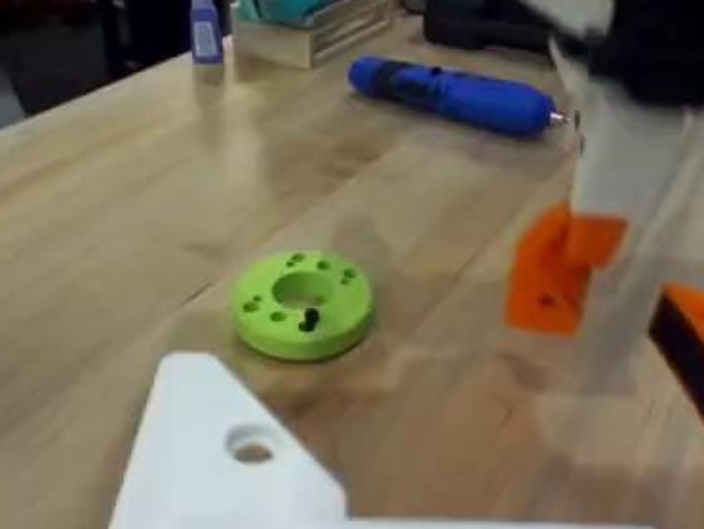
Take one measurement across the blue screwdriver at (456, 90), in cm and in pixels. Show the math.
Physical span ≈ 4.4 cm
Edge pixels: (451, 119), (460, 73)
Span in pixels = √((460 − 451)² + (119 − 73)²) = 47 px
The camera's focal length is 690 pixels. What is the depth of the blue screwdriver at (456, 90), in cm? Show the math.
Depth = focal length × physical span / span in pixels = 690 × 4.4 / 47 = 64.6 cm
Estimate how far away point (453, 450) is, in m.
0.361
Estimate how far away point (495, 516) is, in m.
0.330
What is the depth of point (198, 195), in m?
0.559
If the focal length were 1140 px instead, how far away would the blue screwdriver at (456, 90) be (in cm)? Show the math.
Depth = focal length × physical span / span in pixels = 1140 × 4.4 / 47 = 106.7 cm
